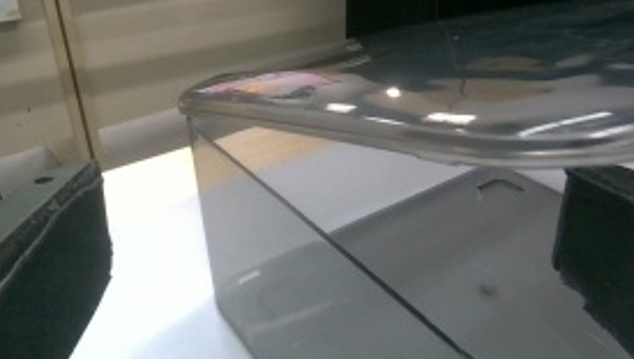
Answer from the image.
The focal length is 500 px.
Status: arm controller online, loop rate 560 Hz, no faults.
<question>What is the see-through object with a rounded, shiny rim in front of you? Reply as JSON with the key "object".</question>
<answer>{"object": "clear plastic container"}</answer>
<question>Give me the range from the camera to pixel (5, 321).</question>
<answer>60mm</answer>
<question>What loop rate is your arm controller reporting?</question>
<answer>560 Hz</answer>
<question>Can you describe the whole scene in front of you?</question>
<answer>A clear plastic container with a shiny, transparent lid sits on a pale surface, with the lid's rounded edge close to the camera. Dark gripper jaws come in at the left and right edges of the view. Behind the container are beige panels and a dark area.</answer>
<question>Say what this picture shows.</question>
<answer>A transparent plastic box with a glossy clear lid is seen close up between two dark gripper jaws.</answer>
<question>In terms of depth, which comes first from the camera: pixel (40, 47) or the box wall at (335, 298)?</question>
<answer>The box wall at (335, 298)</answer>
